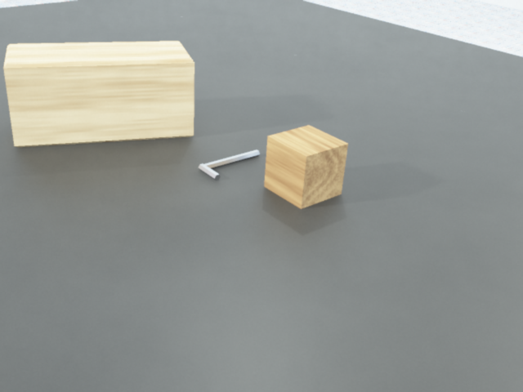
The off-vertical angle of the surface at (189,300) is 90°.
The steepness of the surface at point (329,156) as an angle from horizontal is 90°.
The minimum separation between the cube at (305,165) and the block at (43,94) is 66 millimetres.
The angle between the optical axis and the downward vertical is 62°.
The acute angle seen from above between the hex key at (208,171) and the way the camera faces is 49°.
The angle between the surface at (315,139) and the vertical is 90°.
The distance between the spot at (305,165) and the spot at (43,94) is 138 millimetres.
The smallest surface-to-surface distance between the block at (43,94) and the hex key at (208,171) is 35 millimetres.
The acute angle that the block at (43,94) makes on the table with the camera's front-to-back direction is 71°.
